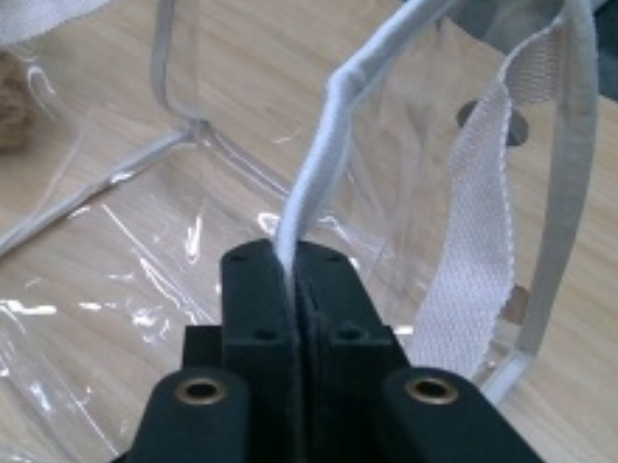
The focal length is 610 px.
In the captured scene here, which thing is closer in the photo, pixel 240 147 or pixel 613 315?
pixel 613 315

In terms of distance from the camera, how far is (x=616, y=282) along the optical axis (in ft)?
1.249

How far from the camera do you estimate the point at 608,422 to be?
0.322 metres

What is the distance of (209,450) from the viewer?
0.196 feet

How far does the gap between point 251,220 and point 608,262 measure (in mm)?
215

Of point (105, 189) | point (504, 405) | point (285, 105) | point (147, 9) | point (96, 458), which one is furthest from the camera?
point (147, 9)

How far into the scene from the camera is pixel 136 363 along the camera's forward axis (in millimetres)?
298

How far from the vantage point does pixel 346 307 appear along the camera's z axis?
3.51 inches

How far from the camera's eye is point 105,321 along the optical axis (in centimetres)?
31.0

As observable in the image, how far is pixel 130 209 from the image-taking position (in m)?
0.356

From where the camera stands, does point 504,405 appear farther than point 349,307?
Yes

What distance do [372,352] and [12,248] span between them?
0.990 feet

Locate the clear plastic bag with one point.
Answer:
[60, 262]

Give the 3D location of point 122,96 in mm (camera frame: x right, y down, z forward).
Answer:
(-131, -94, 416)

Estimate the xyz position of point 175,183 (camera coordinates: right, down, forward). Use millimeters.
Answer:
(-83, -30, 374)

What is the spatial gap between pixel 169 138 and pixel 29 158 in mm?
90

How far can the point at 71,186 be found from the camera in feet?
1.185

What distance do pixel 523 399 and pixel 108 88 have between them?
1.071 feet
